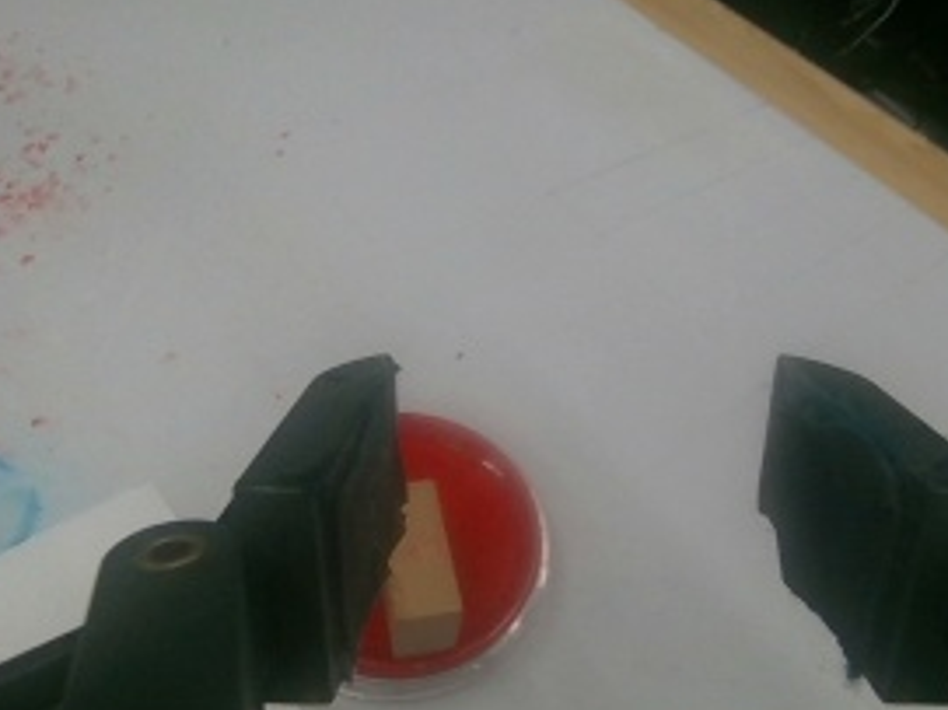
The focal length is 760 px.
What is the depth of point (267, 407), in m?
0.236
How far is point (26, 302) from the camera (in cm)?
24.4
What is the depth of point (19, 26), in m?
0.329
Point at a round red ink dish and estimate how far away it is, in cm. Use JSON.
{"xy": [491, 512], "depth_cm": 21.2}
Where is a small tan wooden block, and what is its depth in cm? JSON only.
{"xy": [425, 599], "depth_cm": 16.6}
